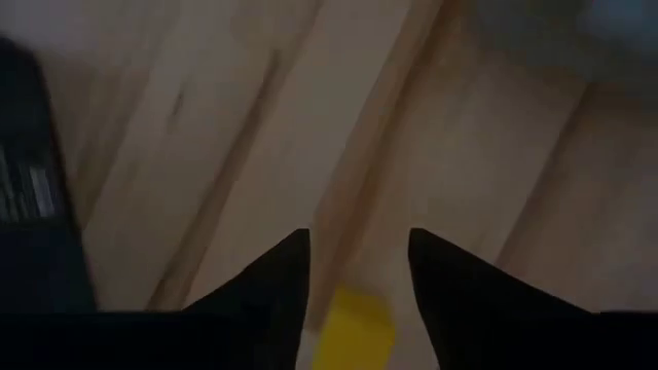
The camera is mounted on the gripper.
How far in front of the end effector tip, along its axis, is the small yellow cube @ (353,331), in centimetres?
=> Only counting the approach direction, the small yellow cube @ (353,331) is forward of the fingertip plane by 3.4 centimetres.
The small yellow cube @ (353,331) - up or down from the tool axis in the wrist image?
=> For pointing at the small yellow cube @ (353,331), the required shift in the wrist image is down.
